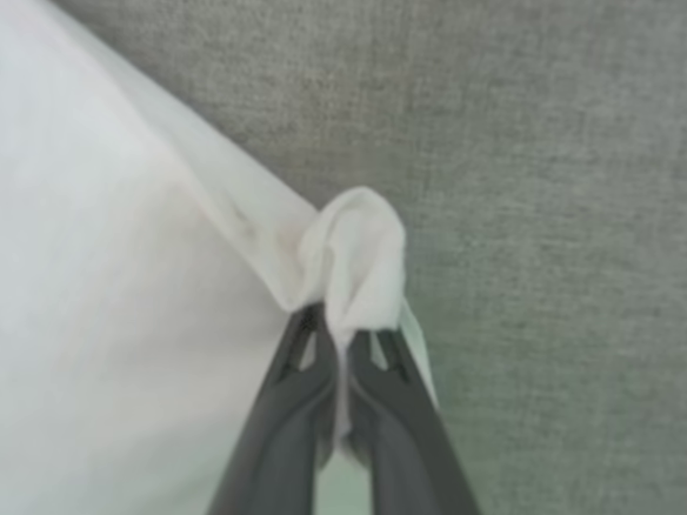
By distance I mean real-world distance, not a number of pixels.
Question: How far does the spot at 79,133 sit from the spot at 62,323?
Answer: 3.2 cm

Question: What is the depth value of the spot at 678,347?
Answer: 11.4 cm

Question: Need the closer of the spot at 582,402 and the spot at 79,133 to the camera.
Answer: the spot at 79,133

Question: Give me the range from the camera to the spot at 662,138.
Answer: 10.6 cm

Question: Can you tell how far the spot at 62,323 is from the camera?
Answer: 9.5 cm

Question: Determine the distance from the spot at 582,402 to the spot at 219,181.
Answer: 8.1 cm

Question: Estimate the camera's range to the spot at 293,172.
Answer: 9.7 cm

